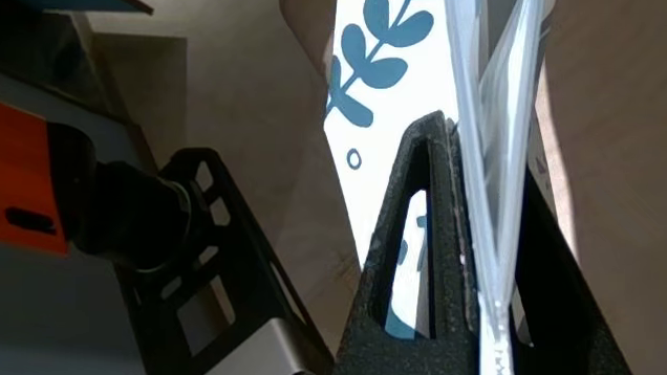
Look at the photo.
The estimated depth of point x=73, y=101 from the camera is 1.70 m.
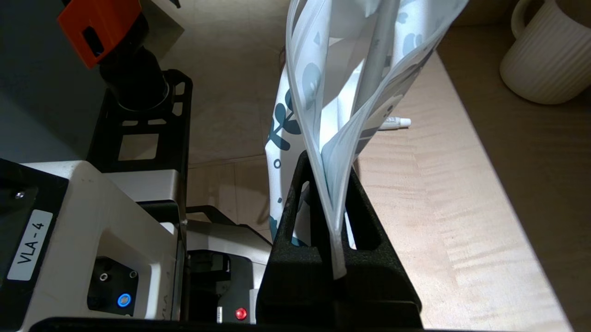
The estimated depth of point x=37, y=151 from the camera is 0.87 m.
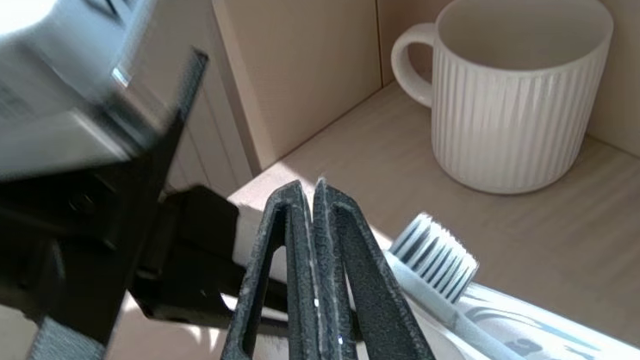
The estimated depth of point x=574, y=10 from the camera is 0.33 m.
